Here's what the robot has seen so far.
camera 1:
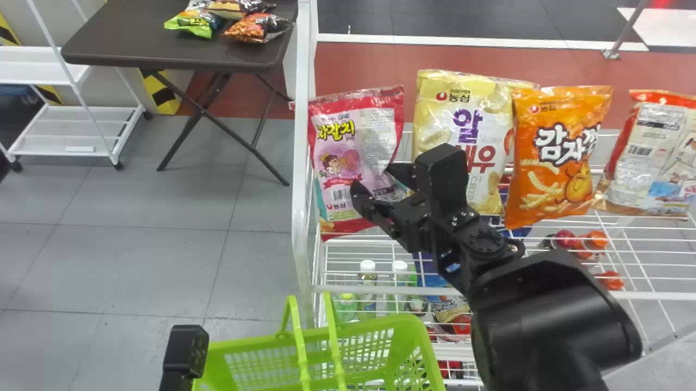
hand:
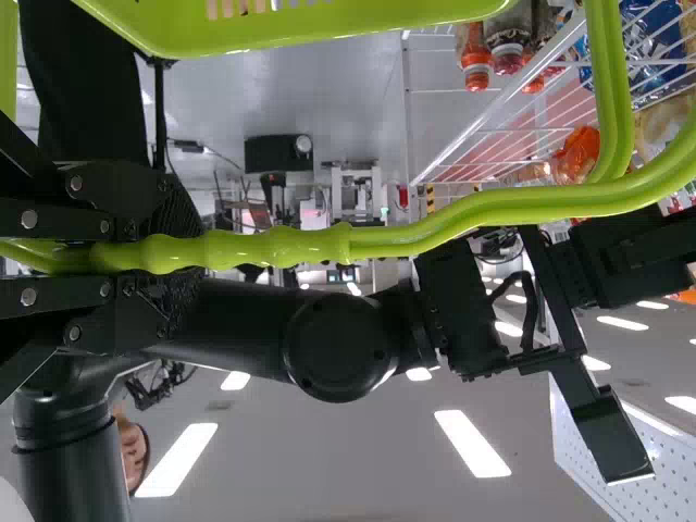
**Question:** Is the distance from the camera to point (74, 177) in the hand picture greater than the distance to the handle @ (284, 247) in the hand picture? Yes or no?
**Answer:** no

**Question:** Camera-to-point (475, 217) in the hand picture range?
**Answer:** around 0.143 m

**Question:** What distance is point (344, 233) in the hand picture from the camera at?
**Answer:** around 0.151 m

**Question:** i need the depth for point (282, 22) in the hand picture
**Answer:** around 0.289 m

